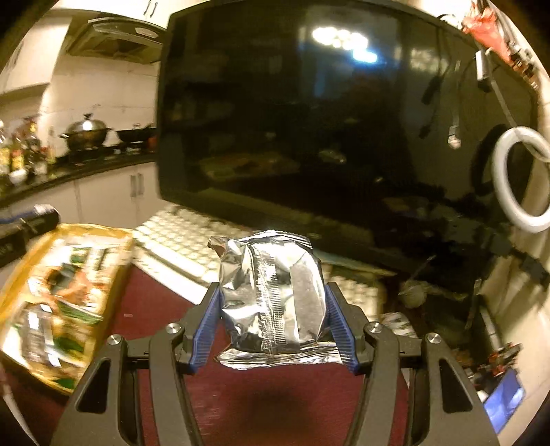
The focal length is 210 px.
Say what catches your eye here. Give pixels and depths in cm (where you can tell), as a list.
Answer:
- tray [21,278]
- crinkled silver foil snack bag [272,295]: 10.5 cm
- dark red tabletop [275,405]: 15.4 cm
- white ring light [516,175]

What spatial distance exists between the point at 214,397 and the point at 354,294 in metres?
0.23

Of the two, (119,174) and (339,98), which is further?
(119,174)

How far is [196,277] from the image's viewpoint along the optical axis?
0.28m

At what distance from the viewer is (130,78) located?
99.8 centimetres

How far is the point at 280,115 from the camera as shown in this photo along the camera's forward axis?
0.27 meters

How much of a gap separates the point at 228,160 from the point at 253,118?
0.08m

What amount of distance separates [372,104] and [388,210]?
0.15 m

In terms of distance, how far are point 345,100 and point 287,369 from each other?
0.34 meters

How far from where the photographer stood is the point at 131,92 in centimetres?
107.1

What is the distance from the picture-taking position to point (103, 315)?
0.18m

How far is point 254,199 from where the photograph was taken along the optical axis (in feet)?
1.14

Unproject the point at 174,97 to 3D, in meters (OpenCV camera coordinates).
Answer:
(-0.186, -0.250, 0.305)

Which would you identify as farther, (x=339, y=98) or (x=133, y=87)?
(x=133, y=87)

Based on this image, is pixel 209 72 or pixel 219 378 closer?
pixel 219 378

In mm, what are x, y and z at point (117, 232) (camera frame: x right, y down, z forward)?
(-280, 2, 300)

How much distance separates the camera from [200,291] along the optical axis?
0.28m

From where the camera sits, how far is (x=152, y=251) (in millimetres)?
303
